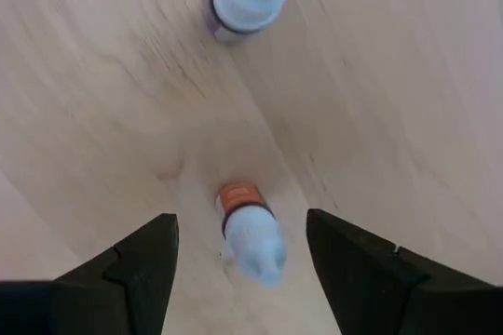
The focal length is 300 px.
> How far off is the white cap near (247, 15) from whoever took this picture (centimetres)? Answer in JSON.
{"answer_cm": 7.2}
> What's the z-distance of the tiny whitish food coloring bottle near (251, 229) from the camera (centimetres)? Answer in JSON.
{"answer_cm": 9.0}
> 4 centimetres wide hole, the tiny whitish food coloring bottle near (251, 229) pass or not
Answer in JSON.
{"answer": true}
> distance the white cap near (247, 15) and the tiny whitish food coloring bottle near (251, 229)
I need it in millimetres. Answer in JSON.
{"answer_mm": 58}
